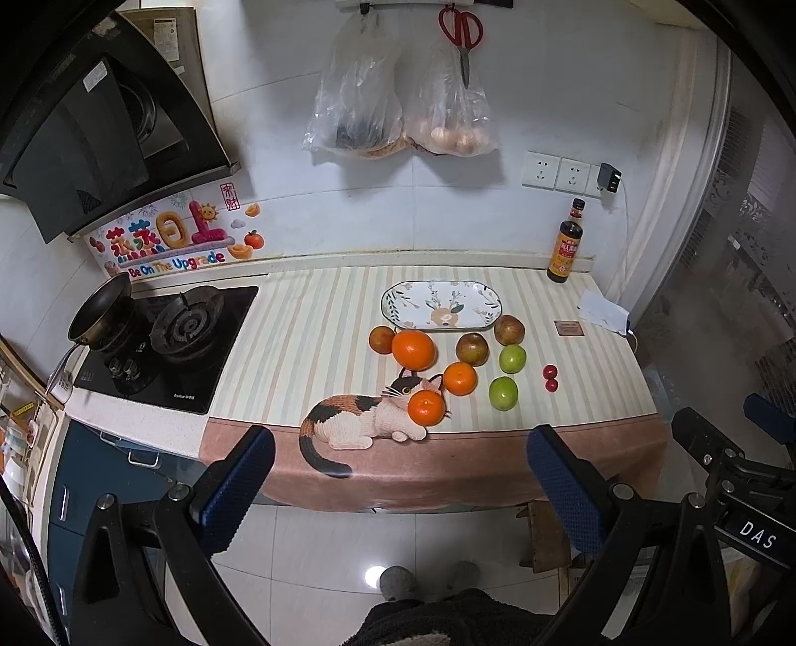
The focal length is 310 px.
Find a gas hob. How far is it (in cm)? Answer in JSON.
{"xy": [164, 343], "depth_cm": 62.1}
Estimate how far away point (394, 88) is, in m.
0.433
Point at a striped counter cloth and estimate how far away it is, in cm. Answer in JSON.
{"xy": [319, 338], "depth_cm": 65.5}
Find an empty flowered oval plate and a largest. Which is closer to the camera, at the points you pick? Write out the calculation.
Empty flowered oval plate: pixel (398, 303), depth ≈ 70.4 cm
Largest: pixel (413, 349), depth ≈ 55.9 cm
Depths: 55.9 < 70.4
Closer to the camera: largest
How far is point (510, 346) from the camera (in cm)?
57.2
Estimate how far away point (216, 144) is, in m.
0.446
